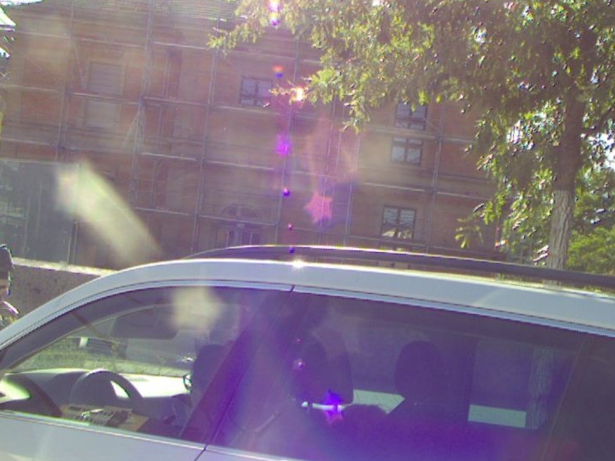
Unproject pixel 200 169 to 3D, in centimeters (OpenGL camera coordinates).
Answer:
(-418, 225, -3291)

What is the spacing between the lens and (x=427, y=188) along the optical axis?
3238cm

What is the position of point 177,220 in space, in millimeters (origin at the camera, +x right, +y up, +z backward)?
(-5055, 353, -32735)

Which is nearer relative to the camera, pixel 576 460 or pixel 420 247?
pixel 576 460

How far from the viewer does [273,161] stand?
32.9m

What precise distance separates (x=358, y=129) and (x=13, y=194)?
20269 millimetres

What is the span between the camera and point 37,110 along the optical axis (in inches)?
1335

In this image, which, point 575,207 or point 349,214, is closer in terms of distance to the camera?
point 575,207

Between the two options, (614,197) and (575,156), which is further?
(614,197)

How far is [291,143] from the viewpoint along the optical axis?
33.0 metres

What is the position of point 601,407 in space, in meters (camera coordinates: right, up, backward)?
(0.63, -0.36, -1.77)

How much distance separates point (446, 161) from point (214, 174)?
30.0ft

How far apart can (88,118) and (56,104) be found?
1360mm

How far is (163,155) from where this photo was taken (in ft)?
104

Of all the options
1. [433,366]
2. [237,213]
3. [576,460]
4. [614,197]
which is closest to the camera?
[433,366]

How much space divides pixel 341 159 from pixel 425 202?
3.68m

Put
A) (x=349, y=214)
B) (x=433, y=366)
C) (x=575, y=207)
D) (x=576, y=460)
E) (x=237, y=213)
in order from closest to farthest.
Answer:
1. (x=433, y=366)
2. (x=576, y=460)
3. (x=575, y=207)
4. (x=349, y=214)
5. (x=237, y=213)

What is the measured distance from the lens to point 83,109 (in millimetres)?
33959

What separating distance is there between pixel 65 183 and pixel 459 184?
15.9 metres

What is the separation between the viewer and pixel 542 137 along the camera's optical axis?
5204mm

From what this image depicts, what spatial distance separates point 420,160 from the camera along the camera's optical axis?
33.8 m

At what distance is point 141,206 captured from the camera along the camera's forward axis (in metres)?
31.7

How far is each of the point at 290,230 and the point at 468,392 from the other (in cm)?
3064
